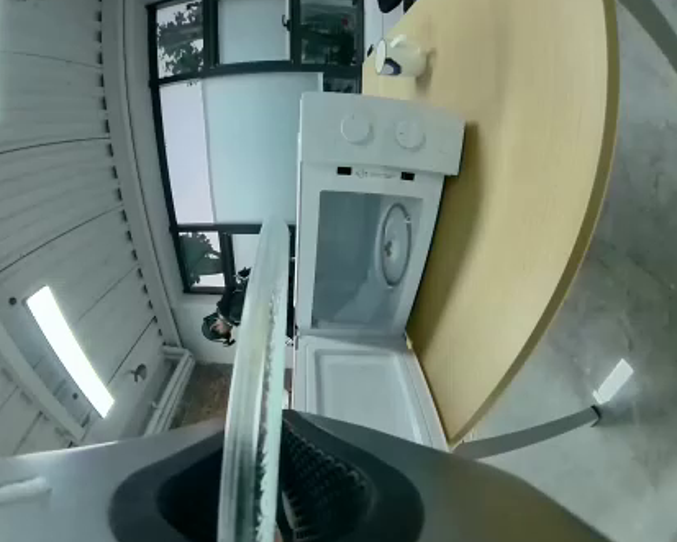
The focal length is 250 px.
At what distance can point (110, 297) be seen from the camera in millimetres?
1773

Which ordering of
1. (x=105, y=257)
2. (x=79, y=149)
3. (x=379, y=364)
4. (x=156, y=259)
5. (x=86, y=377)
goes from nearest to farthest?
(x=379, y=364)
(x=86, y=377)
(x=79, y=149)
(x=105, y=257)
(x=156, y=259)

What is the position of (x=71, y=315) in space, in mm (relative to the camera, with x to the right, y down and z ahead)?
(-2149, 315, 1262)

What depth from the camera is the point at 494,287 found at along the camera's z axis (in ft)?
1.06

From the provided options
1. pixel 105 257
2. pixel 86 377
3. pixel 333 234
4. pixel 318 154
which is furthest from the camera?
pixel 105 257

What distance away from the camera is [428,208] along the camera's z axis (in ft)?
1.39

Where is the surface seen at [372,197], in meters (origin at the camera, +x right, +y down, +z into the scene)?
(0.090, -0.187, 0.638)

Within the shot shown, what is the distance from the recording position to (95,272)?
158.8cm

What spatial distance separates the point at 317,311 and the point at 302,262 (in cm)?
18.3

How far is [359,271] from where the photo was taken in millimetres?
739

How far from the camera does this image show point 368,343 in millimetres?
505

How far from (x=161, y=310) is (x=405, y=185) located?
320.2 centimetres

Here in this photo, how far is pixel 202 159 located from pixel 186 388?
9.403 ft

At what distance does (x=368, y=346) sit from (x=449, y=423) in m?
0.21

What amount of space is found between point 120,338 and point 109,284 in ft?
1.99

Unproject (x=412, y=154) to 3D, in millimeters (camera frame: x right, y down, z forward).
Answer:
(109, -165, 349)

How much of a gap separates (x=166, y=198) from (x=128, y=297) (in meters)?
1.19

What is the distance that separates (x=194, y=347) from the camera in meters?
3.00

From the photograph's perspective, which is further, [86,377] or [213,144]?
[213,144]

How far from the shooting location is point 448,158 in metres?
0.36

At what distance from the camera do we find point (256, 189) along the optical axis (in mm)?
2223

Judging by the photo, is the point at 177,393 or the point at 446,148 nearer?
the point at 446,148

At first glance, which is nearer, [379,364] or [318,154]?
[318,154]
